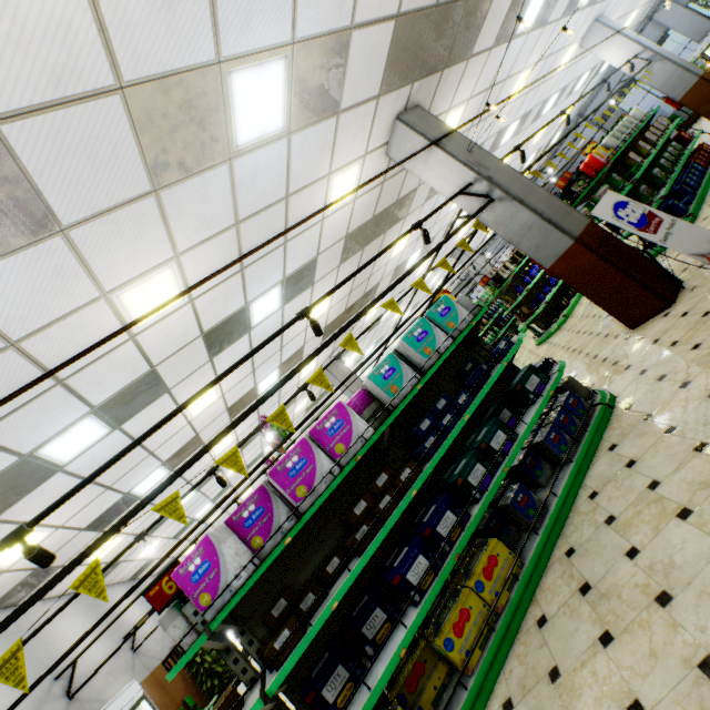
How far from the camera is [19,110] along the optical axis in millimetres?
2311

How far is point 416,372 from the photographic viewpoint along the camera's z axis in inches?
155

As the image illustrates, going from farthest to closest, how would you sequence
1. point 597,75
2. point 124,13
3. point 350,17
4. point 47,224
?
point 597,75 → point 350,17 → point 47,224 → point 124,13

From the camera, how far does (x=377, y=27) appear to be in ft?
13.8

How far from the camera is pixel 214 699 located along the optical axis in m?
9.49

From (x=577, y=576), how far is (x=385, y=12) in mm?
6087

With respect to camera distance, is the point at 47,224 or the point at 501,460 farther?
the point at 501,460

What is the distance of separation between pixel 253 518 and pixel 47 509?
1.51 m

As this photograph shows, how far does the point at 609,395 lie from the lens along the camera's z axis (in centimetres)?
435

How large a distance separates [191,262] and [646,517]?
517 cm

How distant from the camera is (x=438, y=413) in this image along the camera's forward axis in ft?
12.7

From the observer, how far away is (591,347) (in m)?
6.42

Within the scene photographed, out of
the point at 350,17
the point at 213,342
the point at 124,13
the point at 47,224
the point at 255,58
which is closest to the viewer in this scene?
the point at 124,13

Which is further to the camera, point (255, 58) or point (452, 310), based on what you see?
point (452, 310)

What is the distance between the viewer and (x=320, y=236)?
655cm

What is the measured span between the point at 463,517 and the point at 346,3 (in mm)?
5290

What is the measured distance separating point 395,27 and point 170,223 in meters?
3.72

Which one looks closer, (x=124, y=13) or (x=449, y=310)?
(x=124, y=13)

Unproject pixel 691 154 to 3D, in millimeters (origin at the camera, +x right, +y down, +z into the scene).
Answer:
(8610, -5121, 9078)

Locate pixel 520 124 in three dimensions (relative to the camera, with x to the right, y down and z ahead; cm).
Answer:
(571, -792, 1222)

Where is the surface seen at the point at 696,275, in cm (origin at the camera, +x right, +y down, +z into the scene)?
(478, -111, 498)

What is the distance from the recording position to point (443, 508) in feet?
11.0

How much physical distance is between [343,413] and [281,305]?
13.8 ft
